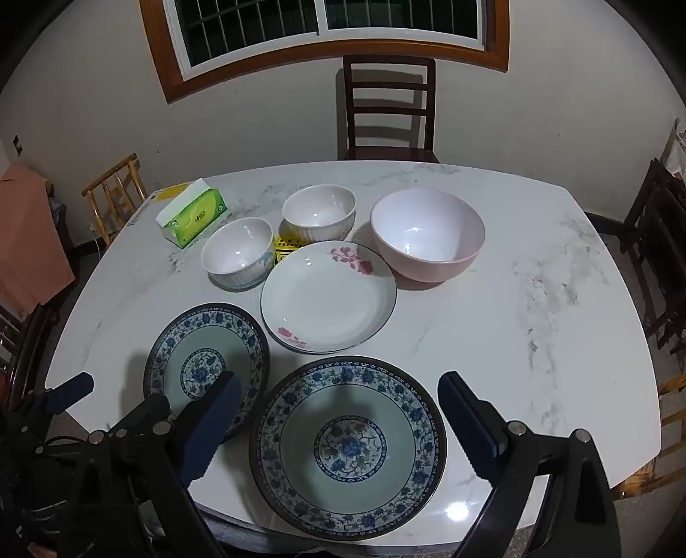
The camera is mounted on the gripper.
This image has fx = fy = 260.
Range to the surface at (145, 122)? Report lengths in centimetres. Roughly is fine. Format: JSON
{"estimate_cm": 86}

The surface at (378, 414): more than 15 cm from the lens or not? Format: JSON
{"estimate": true}

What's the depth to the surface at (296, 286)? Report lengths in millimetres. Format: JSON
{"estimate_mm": 366}

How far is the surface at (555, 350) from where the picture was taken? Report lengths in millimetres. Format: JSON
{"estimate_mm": 265}

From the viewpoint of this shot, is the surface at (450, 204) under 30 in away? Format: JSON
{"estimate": true}

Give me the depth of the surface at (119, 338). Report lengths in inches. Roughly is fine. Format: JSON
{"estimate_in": 14}

